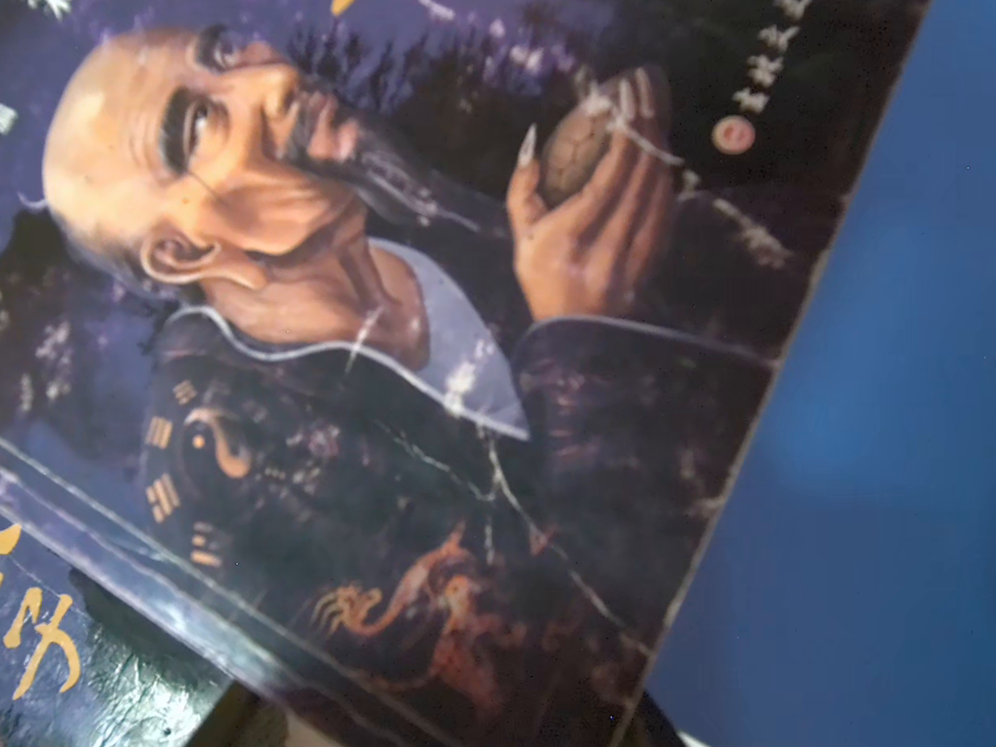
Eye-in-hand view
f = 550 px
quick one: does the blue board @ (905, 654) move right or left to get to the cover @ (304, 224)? left
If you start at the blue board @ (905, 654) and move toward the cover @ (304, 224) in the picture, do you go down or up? up
